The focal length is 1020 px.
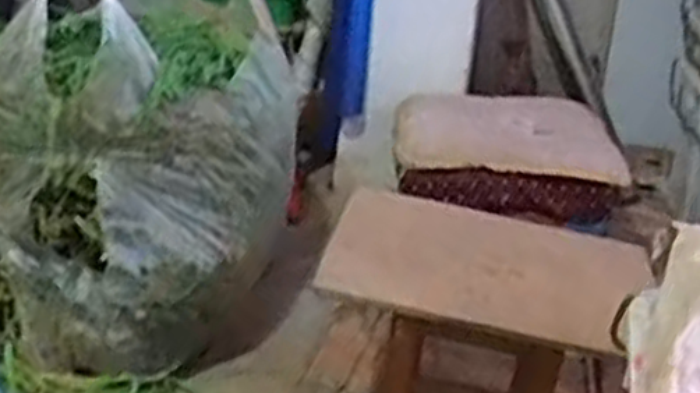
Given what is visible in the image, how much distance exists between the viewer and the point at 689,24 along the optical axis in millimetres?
2114

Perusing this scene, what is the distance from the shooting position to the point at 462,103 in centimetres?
195.8

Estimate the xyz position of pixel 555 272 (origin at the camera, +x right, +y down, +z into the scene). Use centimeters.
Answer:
(26.6, 9.8, 131.9)

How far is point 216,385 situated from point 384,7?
2.823 ft

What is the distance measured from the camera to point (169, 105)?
4.486 feet

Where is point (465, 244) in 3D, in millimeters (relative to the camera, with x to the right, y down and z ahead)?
(152, 63, 1350)

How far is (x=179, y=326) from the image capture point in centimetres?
154.0

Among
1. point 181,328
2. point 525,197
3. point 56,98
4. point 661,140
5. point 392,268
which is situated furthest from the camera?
point 661,140

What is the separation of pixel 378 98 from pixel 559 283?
916 mm

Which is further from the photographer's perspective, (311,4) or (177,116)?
(311,4)

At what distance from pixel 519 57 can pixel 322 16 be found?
433 millimetres

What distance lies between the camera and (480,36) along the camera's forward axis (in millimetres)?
2103

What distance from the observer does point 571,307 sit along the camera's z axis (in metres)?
1.248

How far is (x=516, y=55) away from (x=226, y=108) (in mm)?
916

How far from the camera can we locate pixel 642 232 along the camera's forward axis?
7.481 feet

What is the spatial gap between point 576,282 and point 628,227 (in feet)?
3.582

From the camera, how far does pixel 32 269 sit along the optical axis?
144.2cm

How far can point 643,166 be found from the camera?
2406 mm

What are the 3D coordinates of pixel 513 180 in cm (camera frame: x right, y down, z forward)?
(28.1, -2.8, 174.7)

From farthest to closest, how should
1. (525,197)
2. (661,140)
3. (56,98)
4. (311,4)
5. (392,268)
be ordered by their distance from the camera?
1. (661,140)
2. (311,4)
3. (525,197)
4. (56,98)
5. (392,268)

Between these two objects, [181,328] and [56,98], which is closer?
[56,98]

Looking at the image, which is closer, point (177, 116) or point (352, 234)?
point (352, 234)

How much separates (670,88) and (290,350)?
112.6 cm
